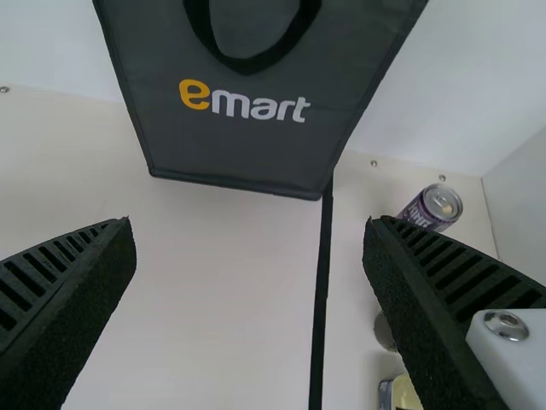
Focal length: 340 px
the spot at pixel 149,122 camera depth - 43.6 centimetres
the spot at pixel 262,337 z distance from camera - 45.9 centimetres
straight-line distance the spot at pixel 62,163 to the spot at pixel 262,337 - 42.2 centimetres
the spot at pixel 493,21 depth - 41.7 centimetres
